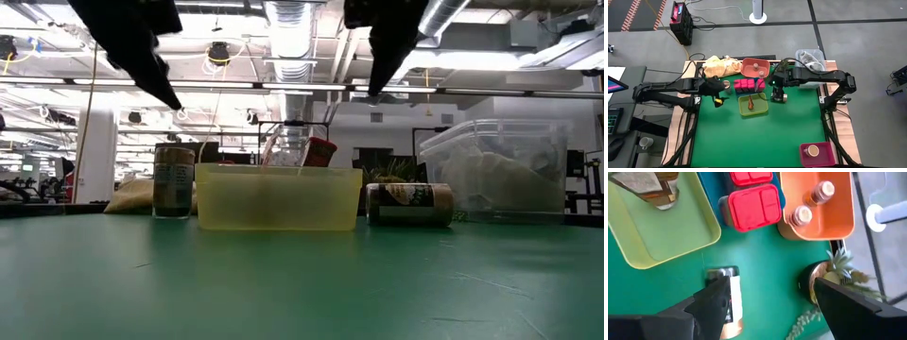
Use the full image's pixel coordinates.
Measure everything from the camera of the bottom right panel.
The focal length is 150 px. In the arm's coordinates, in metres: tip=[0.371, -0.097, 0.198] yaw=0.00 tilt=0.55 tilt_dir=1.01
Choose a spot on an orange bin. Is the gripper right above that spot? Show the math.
Orange bin: pixel (842, 214)
Going straight down, the gripper lands at: (737, 276)
Offset right in the image ≈ 0.223 m
Offset up in the image ≈ 0.134 m
Image right, in the arm's axes = (cos(yaw), sin(yaw)) = (cos(0.00), sin(0.00)) = (1.000, 0.000)
Image up, in the arm's axes = (-sin(yaw), cos(yaw)) = (0.000, 1.000)
Move = offset right × image right + offset up × image up = 0.223 × (1.000, 0.000) + 0.134 × (0.000, 1.000) = (0.223, 0.134) m
New position = tip + move = (0.371, -0.097) + (0.223, 0.134) = (0.594, 0.037) m
Distance to move = √(0.223² + 0.134²) = 0.260 m
Lined up (within 0.02 m)? 0.260 ≥ 0.02, so no
